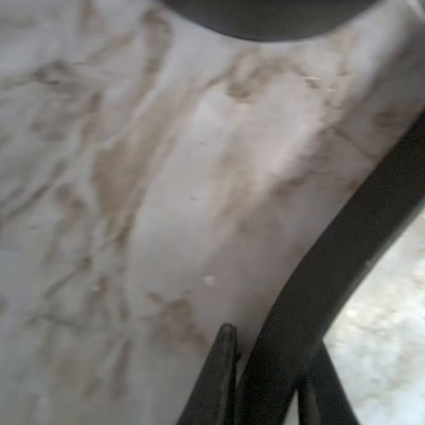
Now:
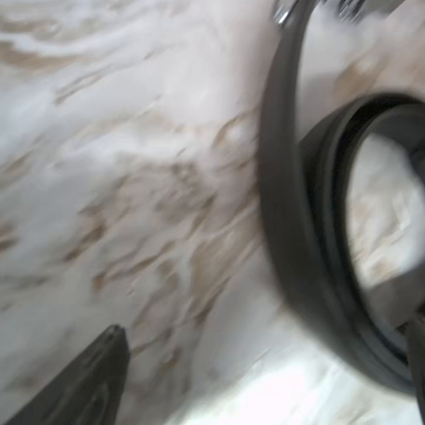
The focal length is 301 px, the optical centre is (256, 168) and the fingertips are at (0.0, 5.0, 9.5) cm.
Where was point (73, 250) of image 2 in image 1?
out of view
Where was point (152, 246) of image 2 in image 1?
[40, 173]
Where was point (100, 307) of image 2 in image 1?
[5, 249]
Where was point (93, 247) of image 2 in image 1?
out of view
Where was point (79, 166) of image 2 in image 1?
out of view
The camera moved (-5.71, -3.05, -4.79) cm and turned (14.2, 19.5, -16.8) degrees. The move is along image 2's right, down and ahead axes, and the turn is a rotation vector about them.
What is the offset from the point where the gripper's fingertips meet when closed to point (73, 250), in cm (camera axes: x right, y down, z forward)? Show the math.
In image 1: out of view, so can't triangulate
Estimated depth: about 10.5 cm
Right of the camera: about -6.4 cm
Down from the camera: about 2.7 cm
From the fingertips = (right, down, depth) - fingertips = (-6.4, 2.7, 10.5) - (0.0, 5.0, 9.5) = (-6.4, -2.3, 1.0) cm
Would the fingertips close on that exact spot? no
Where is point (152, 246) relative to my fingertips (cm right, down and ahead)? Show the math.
In image 1: (40, 173)
Lens distortion: small
Corrected for the turn = (40, 173) rotated by (-14.2, -19.5, 16.8) degrees = (-179, 156)
Shift in x = -179 - 152 = -331 px
Pixels from centre = -179 - 256 = -435 px
Depth = (focal length * move right - pixels from centre * move ahead) / shift = (301 * (-5.71) - (-435) * (-4.79)) / (-331) = (-1718.71 - 2083.65) / (-331) = -3802.36 / (-331) = 11.5 cm
Right of the camera: about -4.0 cm
Down from the camera: about 2.8 cm
From the fingertips = (right, down, depth) - fingertips = (-4.0, 2.8, 11.5) - (0.0, 5.0, 9.5) = (-4.0, -2.2, 2.0) cm
Would the fingertips close on that exact spot? no
